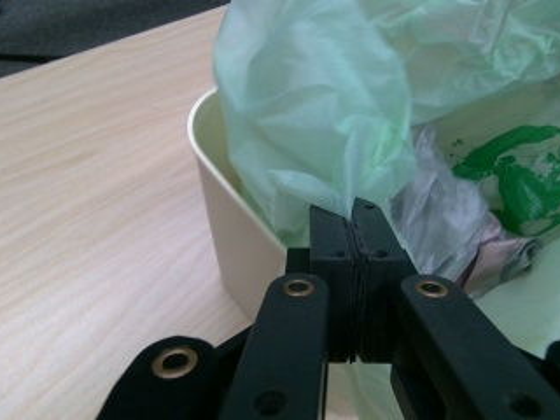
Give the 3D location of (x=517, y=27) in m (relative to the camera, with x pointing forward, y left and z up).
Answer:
(0.139, -0.092, 0.071)

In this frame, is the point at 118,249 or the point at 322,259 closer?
the point at 322,259

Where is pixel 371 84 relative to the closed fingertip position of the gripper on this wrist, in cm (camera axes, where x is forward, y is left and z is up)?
(1.1, -1.2, 4.9)

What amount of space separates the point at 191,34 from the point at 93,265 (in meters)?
0.263

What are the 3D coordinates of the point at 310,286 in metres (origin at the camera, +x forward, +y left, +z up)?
(0.072, -0.006, -0.015)

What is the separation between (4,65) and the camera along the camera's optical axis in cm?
122.5

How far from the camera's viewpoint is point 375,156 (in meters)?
0.119

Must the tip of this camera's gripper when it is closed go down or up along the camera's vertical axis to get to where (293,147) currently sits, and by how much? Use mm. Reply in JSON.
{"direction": "up", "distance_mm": 26}

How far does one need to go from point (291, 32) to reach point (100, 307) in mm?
210

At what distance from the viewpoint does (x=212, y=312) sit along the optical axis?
25.5cm

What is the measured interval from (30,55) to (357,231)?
1.503 metres

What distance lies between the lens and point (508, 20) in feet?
0.455

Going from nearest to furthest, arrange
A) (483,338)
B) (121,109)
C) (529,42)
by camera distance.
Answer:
1. (483,338)
2. (529,42)
3. (121,109)

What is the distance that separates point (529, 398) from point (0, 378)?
271mm

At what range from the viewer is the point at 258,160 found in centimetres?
12.6

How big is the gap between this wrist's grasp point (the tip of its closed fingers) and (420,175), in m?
0.085

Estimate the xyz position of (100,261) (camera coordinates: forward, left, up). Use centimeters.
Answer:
(26.7, 12.1, -3.5)

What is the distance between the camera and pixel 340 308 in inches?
3.21

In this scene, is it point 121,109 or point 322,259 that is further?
point 121,109

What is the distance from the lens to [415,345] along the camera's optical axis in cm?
6.4

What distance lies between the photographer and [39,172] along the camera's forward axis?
0.981ft

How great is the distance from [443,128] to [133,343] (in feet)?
0.720

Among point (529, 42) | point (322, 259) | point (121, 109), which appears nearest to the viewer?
point (322, 259)

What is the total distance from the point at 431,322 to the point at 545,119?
164mm

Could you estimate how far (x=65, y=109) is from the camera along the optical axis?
334 mm

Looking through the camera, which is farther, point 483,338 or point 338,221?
point 338,221

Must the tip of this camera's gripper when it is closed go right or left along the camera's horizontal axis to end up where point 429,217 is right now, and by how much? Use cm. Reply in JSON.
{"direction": "right", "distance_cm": 5.3}
